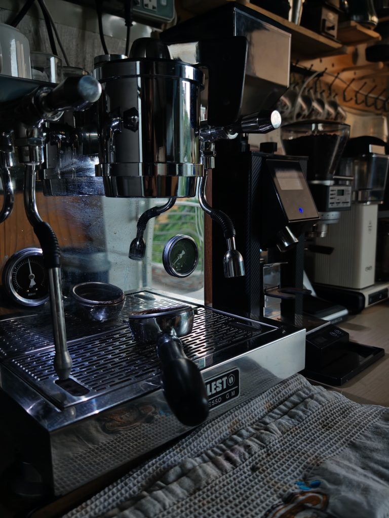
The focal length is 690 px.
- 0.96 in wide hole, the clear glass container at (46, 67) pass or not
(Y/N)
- N
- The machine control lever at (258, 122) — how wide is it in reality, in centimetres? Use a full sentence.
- To fit around the machine control lever at (258, 122), the fingers should spread 2.3 cm.
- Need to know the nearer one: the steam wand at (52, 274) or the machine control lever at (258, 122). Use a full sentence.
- Between the steam wand at (52, 274) and the machine control lever at (258, 122), the one closer to the camera is the steam wand.
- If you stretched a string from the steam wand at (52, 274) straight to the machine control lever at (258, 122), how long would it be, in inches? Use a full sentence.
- The segment joining the steam wand at (52, 274) and the machine control lever at (258, 122) has a length of 11.4 in.
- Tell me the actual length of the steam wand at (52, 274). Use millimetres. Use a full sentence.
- From one end to the other, the steam wand at (52, 274) is roughly 205 mm.
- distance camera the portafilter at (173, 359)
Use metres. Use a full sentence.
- The portafilter at (173, 359) appears at a camera distance of 0.651 m.
